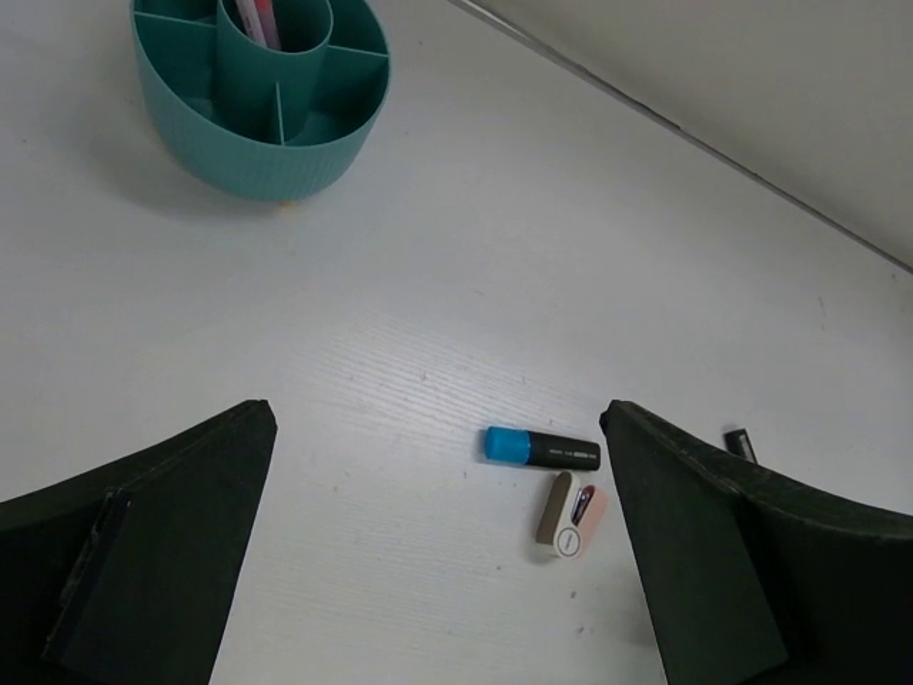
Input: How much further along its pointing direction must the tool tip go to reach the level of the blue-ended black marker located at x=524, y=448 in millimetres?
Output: 130 mm
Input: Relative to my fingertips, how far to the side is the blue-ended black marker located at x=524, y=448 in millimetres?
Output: 55 mm to the right
